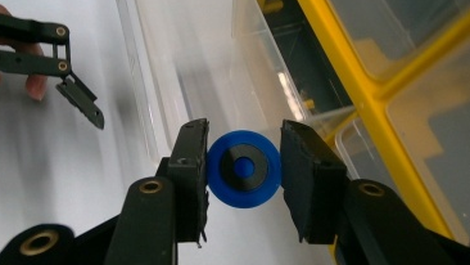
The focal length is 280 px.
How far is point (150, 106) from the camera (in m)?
0.142
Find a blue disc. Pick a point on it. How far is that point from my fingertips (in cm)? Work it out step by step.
Where the fingertips would meet: pixel (238, 137), depth ≈ 11.2 cm
Blue disc: pixel (244, 164), depth ≈ 8.8 cm
Forward = object depth − fingertip depth = 8.8 − 11.2 = -2.4 cm
Right of the fingertips ≈ 0.0 cm
Down from the fingertips ≈ 0.7 cm
Total distance = √(forward² + right² + down²) = √((-2.4)² + 0.0² + 0.7²) = 2.5 cm
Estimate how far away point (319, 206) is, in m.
0.070
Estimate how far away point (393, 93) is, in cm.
11.7
